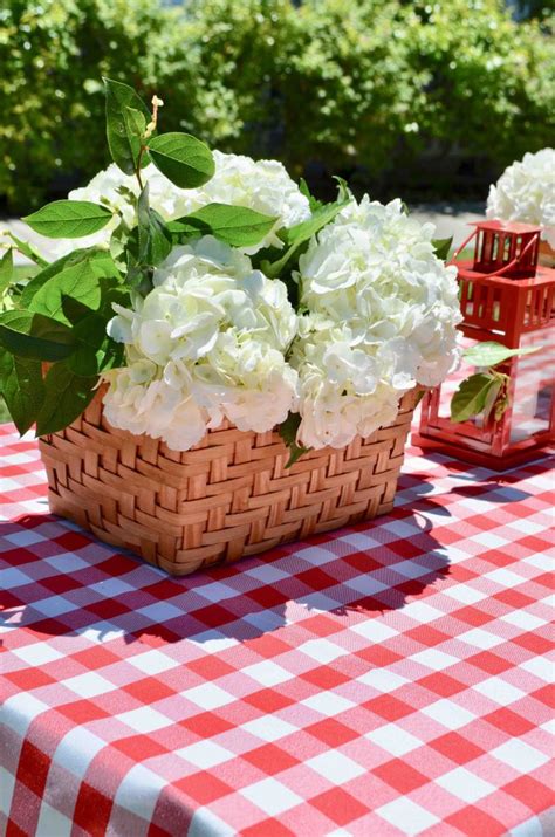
Can u tell how long the woven wicker basket at [216, 488] is
Tell me briefly. close to 0.3 m
What is the longest measurement of the green leaf at [226, 224]? Tell me briefly. close to 0.1 m
Need to know how long the white flower cluster at [371, 322] is before moving on. Answer in a sentence. It's about 0.2 m long.
Compare the depth of the lantern wire handle at [501, 268] and the woven wicker basket at [216, 488]; which is closer to the camera? Tell me briefly. Should be the woven wicker basket.
So how far away from us is the green leaf at [226, 224] in this picture? Answer in a sentence. It's roughly 1.5 m from the lens.
